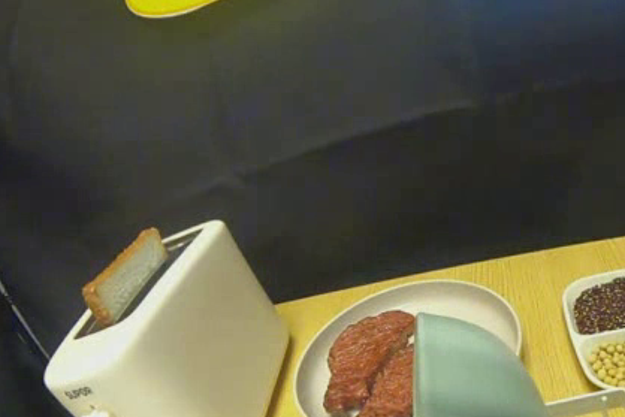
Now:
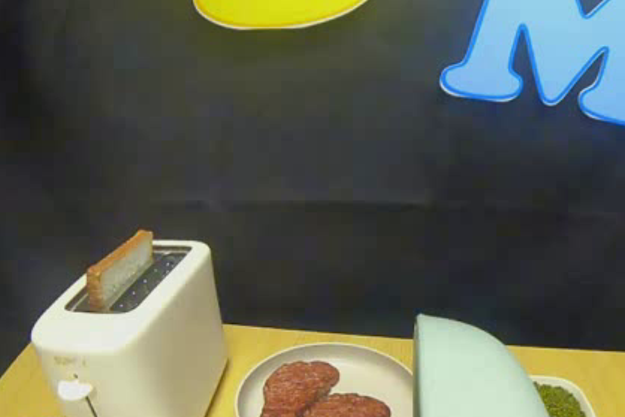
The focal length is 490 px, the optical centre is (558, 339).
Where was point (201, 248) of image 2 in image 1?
[212, 228]
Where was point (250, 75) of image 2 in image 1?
[220, 46]
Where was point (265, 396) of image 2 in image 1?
[330, 369]
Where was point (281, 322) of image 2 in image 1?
[346, 280]
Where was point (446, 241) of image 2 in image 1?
[510, 141]
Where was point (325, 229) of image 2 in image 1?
[366, 166]
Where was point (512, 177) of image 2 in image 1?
[558, 52]
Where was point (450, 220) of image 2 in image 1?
[506, 117]
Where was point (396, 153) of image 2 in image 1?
[413, 62]
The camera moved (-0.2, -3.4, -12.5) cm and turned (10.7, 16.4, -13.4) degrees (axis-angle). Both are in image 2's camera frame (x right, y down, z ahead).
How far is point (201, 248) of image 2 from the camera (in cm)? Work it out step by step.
Same point in image 1: (212, 228)
Lens distortion: too large to triangulate
Depth ≈ 40.3 cm
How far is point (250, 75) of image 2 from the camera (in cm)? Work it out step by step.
Same point in image 1: (220, 46)
Lens distortion: too large to triangulate
Depth ≈ 45.6 cm
